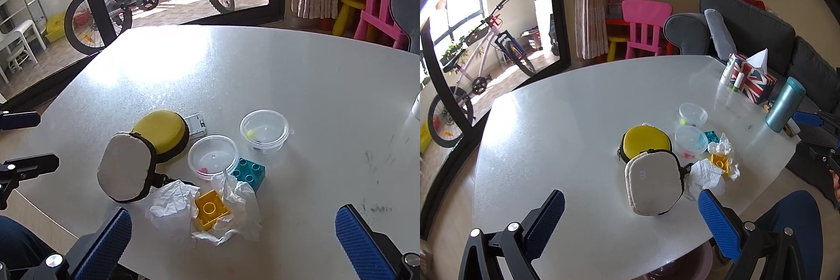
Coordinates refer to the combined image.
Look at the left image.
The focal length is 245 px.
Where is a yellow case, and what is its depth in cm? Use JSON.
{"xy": [163, 131], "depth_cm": 29.6}
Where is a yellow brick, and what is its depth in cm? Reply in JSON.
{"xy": [211, 209], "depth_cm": 24.7}
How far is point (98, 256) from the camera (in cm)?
7.5
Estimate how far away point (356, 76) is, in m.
0.387
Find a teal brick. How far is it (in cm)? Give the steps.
Pixel: (248, 173)
Edge pixels: (236, 166), (262, 181)
Apparent size = √((262 - 236)² + (181 - 166)²) = 30 px
True size ≈ 3.4 cm
Depth = focal length × true size / apparent size = 245 × 3.4 / 30 = 27.8 cm
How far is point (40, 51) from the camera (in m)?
1.982
